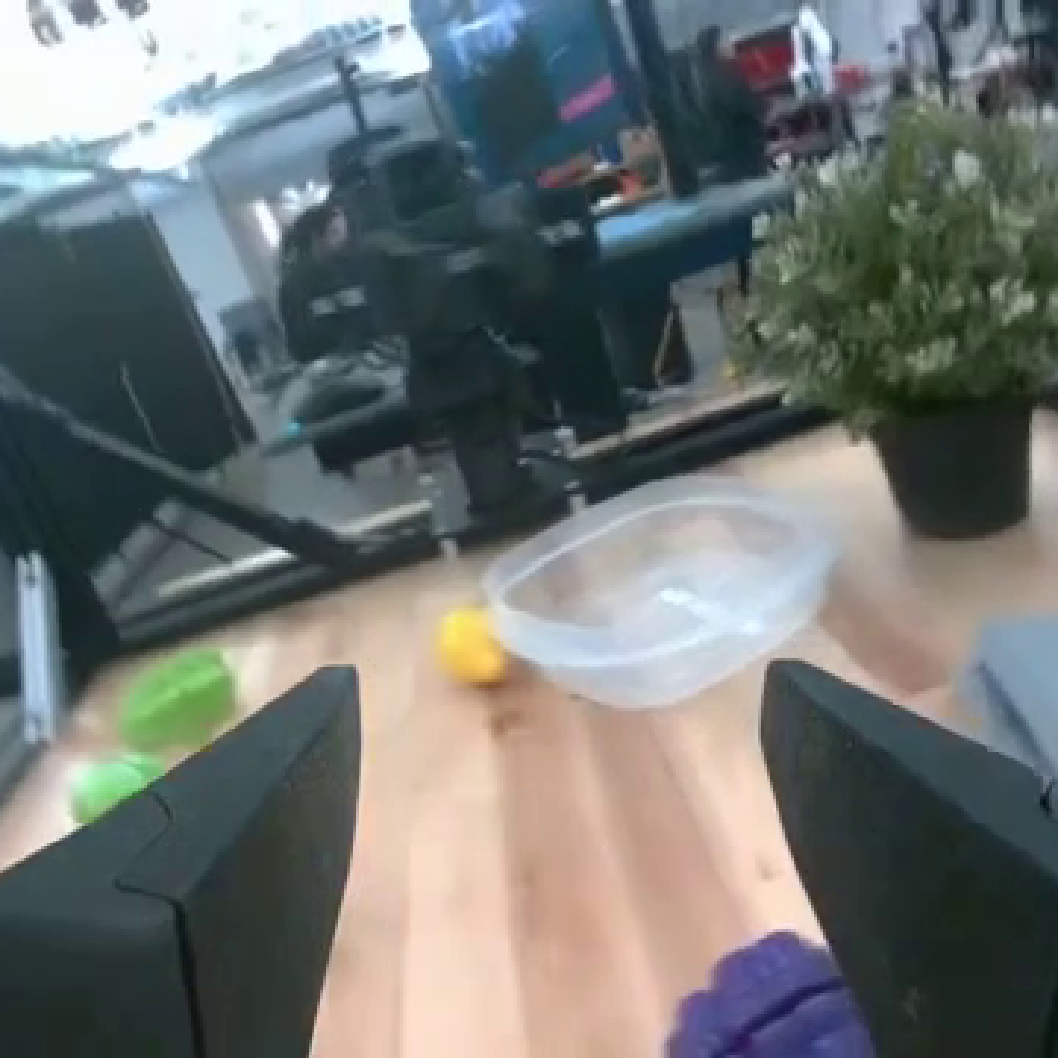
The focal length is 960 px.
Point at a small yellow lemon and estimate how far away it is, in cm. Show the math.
Position in the image: (474, 659)
Edge pixels: (471, 609), (471, 683)
Size in pixels = 683 - 609 = 74 px
Actual size ~ 4.1 cm
Depth = focal length * actual size / size in pixels = 960 * 4.1 / 74 = 53.2 cm
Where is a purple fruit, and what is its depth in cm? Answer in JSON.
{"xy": [774, 1012], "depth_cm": 23.3}
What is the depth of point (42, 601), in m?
0.733
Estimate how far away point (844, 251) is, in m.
0.450
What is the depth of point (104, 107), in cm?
383.1
